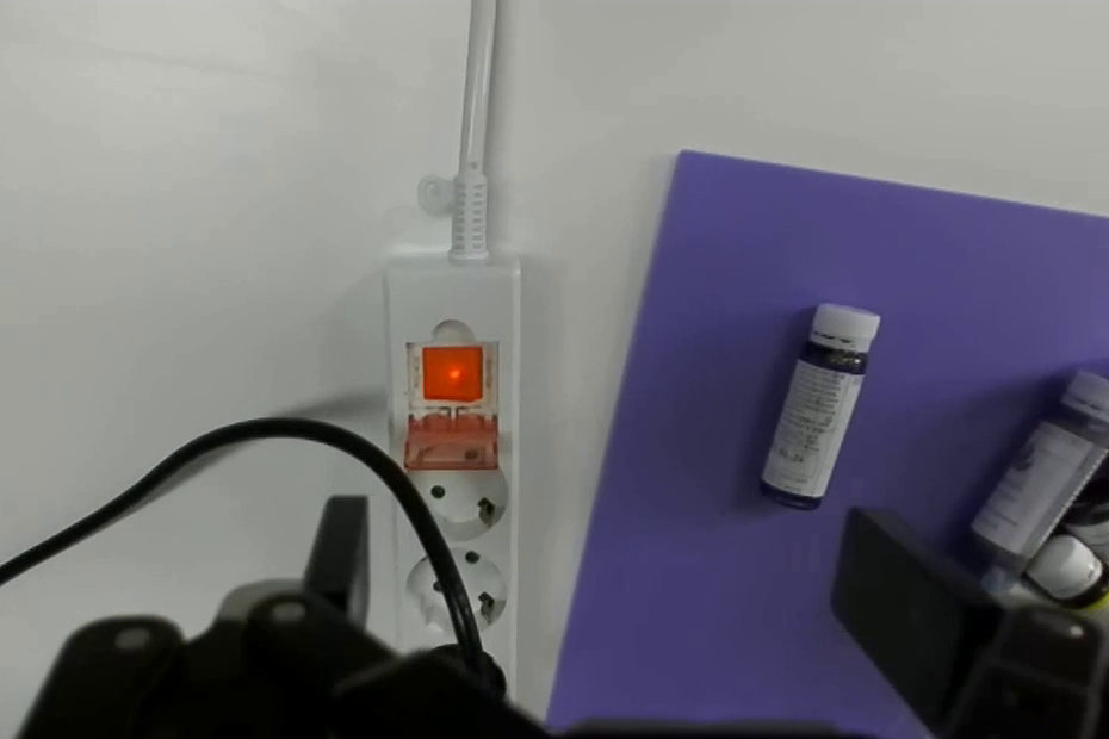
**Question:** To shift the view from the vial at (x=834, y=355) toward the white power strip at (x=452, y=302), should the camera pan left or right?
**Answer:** left

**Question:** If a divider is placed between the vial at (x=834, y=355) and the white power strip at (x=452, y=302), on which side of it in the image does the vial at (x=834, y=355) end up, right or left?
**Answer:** right

